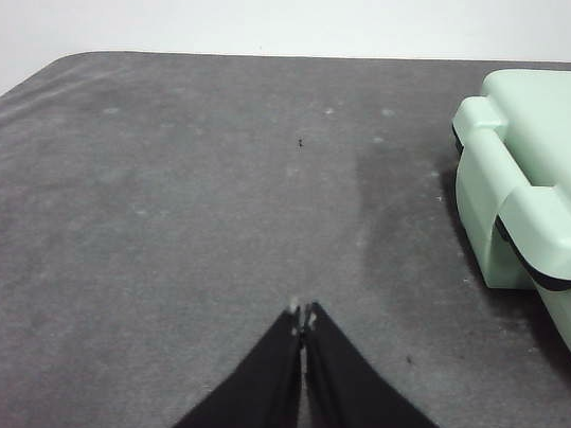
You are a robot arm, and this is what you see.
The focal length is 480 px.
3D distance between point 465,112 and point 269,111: 0.24m
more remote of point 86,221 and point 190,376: point 86,221
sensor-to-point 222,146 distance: 0.46m
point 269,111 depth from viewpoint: 0.52m
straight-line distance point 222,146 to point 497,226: 0.27m
